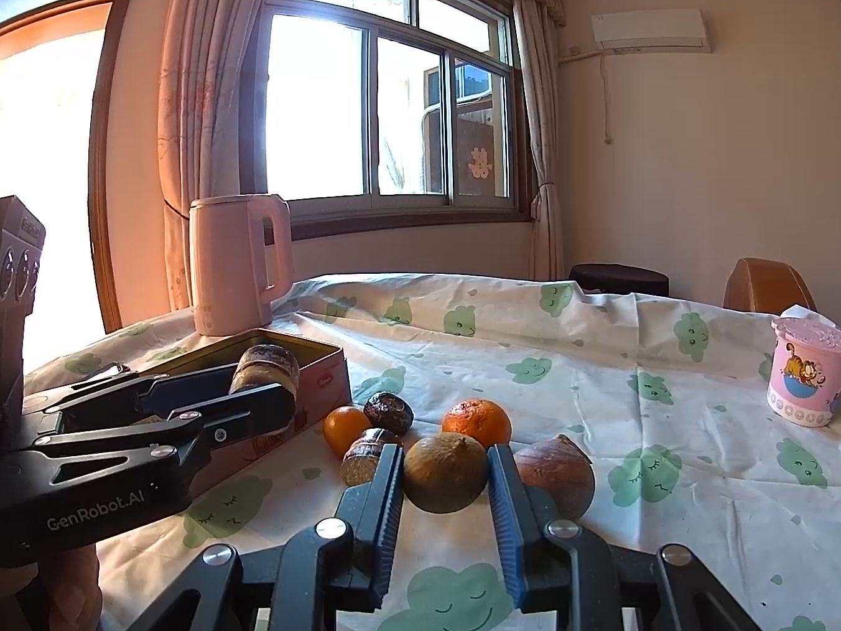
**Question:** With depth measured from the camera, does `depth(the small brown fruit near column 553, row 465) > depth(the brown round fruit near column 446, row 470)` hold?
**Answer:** yes

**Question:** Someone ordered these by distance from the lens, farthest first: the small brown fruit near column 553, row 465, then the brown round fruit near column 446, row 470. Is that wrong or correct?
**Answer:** correct

